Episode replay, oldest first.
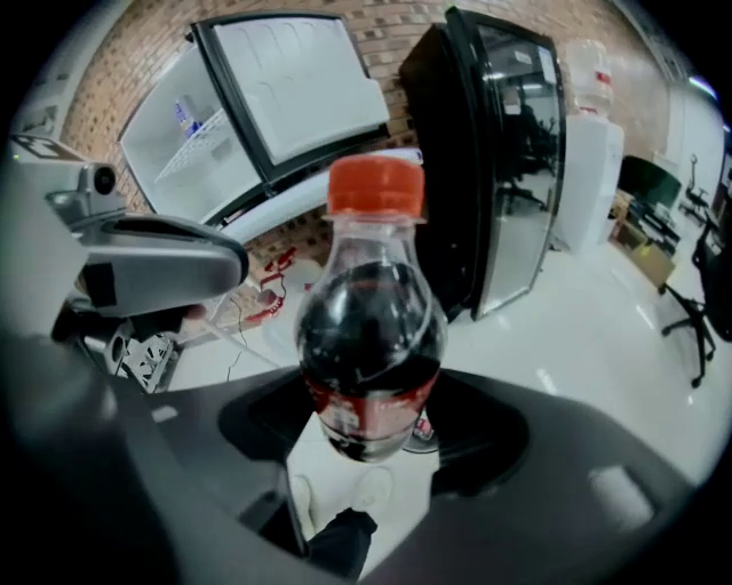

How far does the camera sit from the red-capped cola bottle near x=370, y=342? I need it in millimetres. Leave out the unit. 52
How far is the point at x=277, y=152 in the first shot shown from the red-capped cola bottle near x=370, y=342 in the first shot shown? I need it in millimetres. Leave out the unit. 383
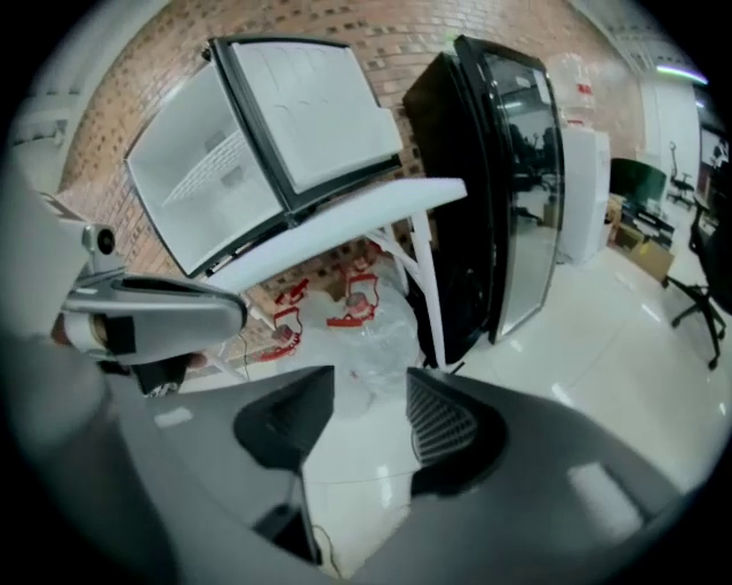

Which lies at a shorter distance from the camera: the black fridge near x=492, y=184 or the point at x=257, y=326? black fridge near x=492, y=184
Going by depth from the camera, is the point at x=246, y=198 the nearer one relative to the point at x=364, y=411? Yes
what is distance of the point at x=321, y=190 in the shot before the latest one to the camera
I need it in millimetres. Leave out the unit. 180
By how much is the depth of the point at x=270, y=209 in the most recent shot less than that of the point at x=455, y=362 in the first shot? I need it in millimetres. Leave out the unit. 152
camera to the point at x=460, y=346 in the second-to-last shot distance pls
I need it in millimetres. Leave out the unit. 686
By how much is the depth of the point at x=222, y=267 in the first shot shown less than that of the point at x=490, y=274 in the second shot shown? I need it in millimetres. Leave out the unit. 481
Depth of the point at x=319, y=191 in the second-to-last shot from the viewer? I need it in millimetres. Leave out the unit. 180
